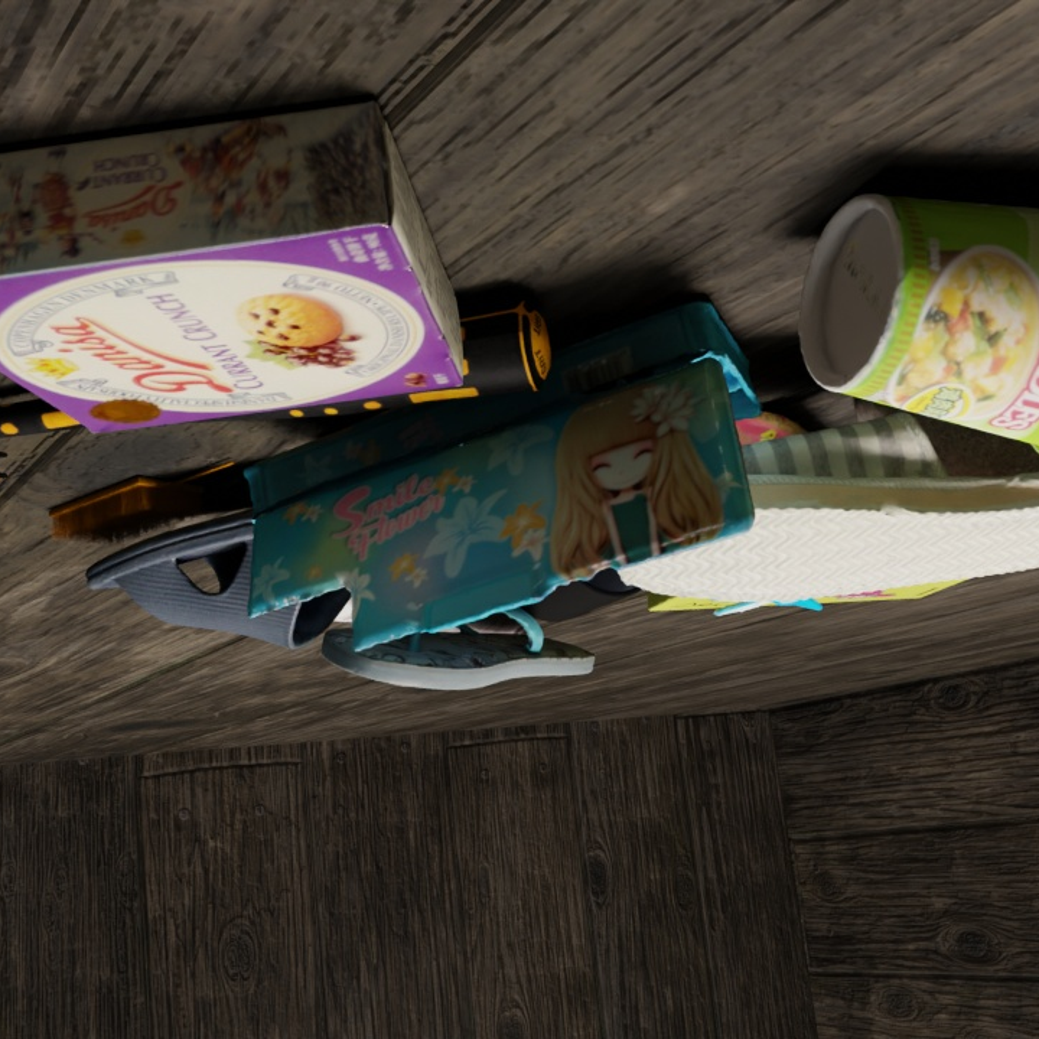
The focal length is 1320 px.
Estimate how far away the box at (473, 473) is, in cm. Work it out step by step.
Opposite edges: (248, 600), (757, 410)
True span ≈ 23.7 cm
Apparent span = sqrt((757 - 248)^2 + (600 - 410)^2) = 543 px
Depth = focal length * true span / apparent span = 1320 * 23.7 / 543 = 57.6 cm
